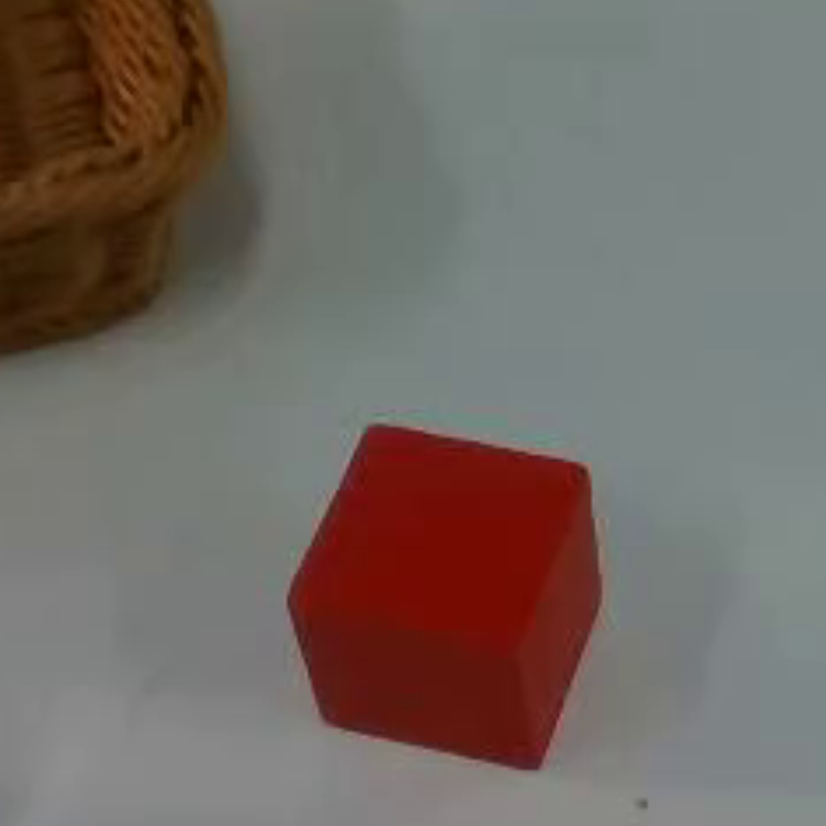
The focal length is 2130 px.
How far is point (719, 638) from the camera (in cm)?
47.3
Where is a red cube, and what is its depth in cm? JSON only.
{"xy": [449, 589], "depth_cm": 42.2}
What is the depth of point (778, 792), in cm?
44.8
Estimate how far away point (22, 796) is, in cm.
45.0
